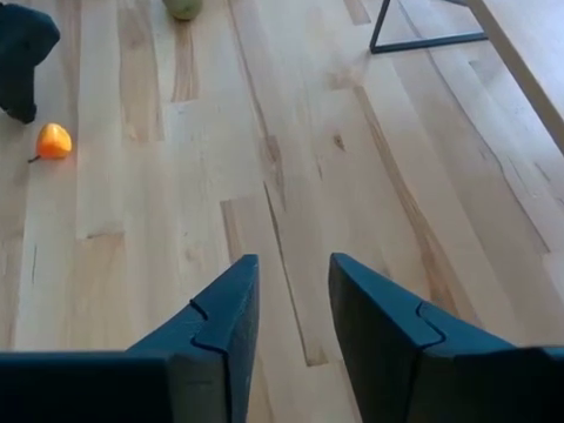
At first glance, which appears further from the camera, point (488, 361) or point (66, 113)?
point (66, 113)

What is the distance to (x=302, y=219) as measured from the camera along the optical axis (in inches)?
13.71

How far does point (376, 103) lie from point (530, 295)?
229mm

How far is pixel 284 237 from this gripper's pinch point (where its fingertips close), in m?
0.230

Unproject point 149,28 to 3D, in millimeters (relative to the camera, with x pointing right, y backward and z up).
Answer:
(-160, -453, 221)

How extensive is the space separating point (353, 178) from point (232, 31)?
0.240 metres

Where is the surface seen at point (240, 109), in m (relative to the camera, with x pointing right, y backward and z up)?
(-0.044, -0.402, 0.107)

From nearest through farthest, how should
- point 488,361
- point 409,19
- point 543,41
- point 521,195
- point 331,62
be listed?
point 488,361 → point 543,41 → point 521,195 → point 331,62 → point 409,19

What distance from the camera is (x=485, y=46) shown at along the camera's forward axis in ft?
1.504

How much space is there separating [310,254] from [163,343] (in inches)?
10.93

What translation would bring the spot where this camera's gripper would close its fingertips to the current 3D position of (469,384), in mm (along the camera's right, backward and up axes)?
(19, 59, -4)

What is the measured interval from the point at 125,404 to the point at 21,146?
16.75 inches

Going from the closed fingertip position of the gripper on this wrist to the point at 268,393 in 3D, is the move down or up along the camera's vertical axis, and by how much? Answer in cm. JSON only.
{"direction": "down", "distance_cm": 11.6}

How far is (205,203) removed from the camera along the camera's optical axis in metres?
0.351

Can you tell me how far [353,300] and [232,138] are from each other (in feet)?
1.042

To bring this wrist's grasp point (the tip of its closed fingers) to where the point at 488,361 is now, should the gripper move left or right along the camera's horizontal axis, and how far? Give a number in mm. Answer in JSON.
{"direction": "right", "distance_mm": 19}

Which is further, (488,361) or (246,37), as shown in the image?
(246,37)

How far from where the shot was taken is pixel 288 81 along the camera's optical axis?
42.2cm

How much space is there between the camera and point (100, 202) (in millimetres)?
347

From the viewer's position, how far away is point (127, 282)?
315 millimetres

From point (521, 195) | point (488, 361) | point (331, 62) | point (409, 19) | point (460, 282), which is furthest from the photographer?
point (409, 19)

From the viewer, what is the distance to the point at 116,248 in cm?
32.8

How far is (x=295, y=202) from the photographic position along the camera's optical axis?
355 millimetres

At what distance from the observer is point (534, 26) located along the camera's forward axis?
0.839ft

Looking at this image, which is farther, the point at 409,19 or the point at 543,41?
the point at 409,19

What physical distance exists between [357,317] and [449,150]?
0.346m

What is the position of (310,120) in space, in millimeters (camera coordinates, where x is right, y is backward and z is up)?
(29, -399, 94)
